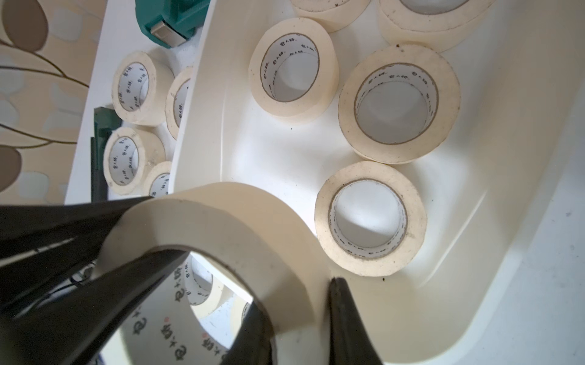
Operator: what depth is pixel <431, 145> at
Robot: 20.2 centimeters
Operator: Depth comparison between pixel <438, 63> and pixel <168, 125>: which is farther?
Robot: pixel <168, 125>
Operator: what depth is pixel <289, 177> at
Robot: 28.7 centimeters
